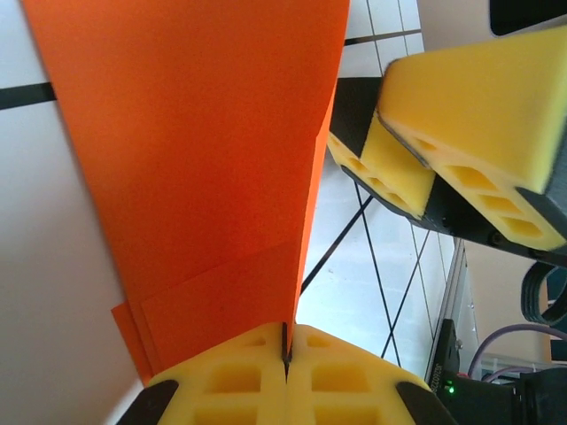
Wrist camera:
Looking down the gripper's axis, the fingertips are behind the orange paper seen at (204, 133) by 0.04 m.
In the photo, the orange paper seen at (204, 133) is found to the left of the gripper.
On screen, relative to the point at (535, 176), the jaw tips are lower.
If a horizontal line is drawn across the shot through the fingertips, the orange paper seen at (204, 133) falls above it.
